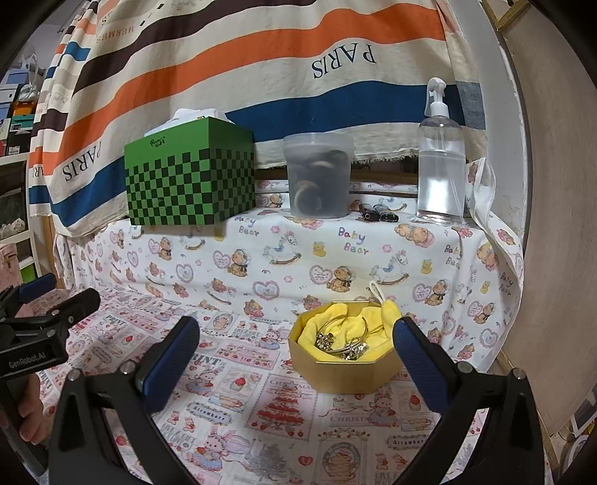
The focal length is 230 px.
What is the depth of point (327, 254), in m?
0.267
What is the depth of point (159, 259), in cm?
32.6
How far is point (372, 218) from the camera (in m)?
0.264
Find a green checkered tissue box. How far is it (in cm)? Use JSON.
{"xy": [190, 175], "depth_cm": 24.7}
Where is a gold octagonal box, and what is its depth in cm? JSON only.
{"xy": [346, 373], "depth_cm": 17.3}
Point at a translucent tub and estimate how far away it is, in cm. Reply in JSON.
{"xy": [317, 175], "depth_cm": 26.2}
